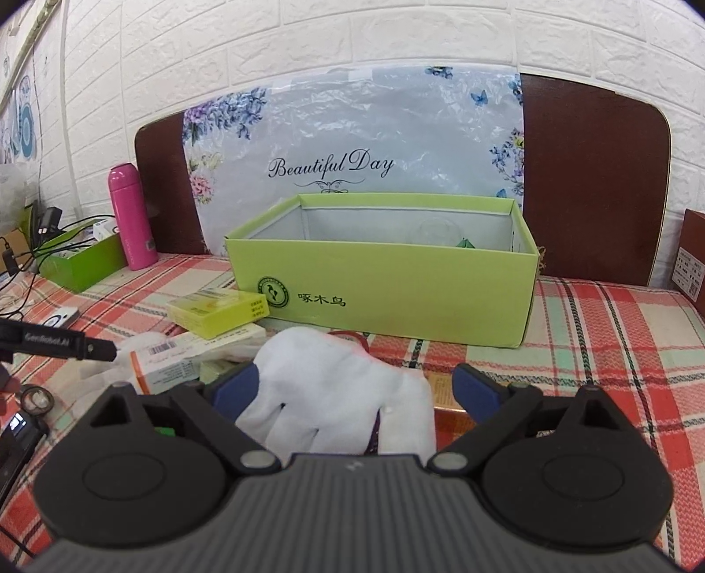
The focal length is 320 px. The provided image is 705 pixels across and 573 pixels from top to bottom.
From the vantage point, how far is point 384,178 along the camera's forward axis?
1.247 ft

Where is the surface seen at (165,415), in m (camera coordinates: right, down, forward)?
(-0.052, 0.036, 0.074)

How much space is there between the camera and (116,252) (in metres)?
0.511

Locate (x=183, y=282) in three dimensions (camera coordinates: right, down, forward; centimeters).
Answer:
(-24.3, -0.3, 42.7)

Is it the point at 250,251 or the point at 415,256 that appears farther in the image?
the point at 250,251

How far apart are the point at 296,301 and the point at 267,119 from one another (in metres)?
0.258

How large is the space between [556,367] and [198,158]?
534 mm

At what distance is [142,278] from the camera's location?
0.460 meters

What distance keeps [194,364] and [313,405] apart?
120mm

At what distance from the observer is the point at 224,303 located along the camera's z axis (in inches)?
11.11

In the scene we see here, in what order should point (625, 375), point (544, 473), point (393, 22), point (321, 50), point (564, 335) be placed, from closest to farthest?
point (544, 473) < point (625, 375) < point (564, 335) < point (393, 22) < point (321, 50)

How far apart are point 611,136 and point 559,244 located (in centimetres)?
15.5

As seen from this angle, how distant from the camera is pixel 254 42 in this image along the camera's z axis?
1.185 ft

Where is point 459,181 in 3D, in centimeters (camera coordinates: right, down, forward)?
(12.4, -11.9, 35.3)

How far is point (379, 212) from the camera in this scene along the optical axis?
0.398 metres

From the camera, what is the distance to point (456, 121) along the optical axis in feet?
1.060

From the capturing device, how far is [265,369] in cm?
17.1

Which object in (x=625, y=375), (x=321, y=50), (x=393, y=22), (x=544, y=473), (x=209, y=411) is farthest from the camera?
(x=321, y=50)

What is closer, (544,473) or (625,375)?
(544,473)

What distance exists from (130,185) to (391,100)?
1.510ft

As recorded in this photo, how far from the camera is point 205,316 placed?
0.252m

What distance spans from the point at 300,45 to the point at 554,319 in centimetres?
45.2

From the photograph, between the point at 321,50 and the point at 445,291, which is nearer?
the point at 445,291
